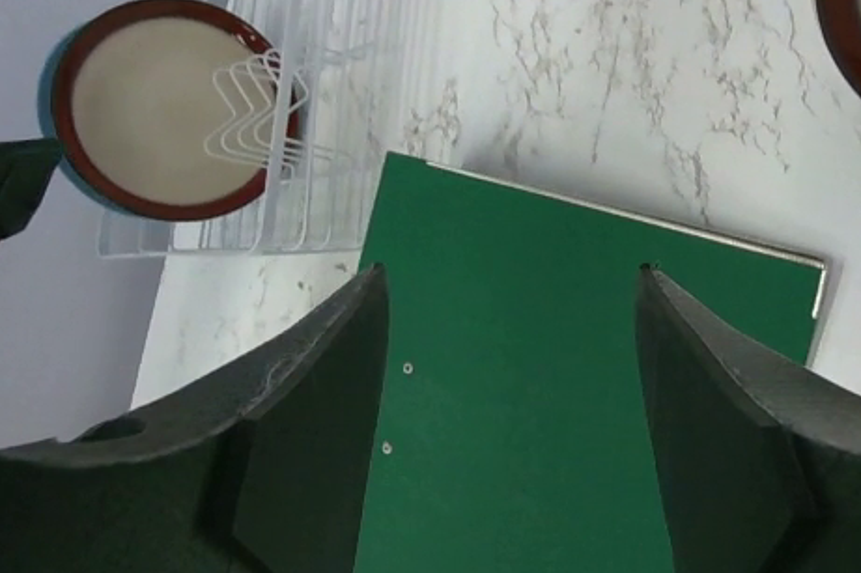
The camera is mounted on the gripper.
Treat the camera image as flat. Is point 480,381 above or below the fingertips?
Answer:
Below.
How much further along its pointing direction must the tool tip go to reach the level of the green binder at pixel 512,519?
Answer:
4.5 centimetres.
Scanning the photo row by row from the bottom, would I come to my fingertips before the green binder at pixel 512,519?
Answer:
No.
